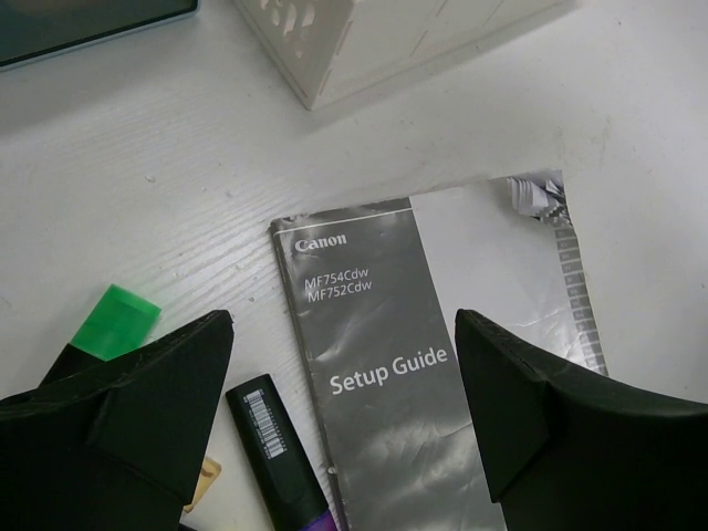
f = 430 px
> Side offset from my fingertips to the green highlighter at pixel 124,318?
0.10 m left to line up with the green highlighter at pixel 124,318.
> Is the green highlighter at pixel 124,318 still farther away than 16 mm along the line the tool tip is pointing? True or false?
True.
